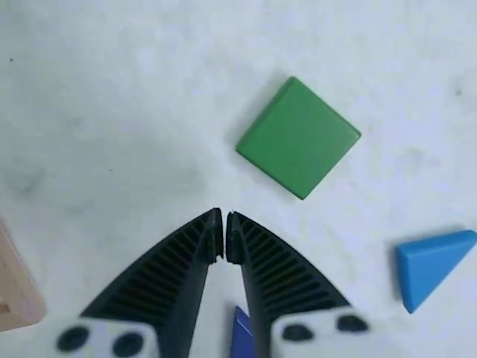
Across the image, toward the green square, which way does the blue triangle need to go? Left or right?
Left.
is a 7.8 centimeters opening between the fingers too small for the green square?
Nope.
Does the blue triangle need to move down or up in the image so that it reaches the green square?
Up.
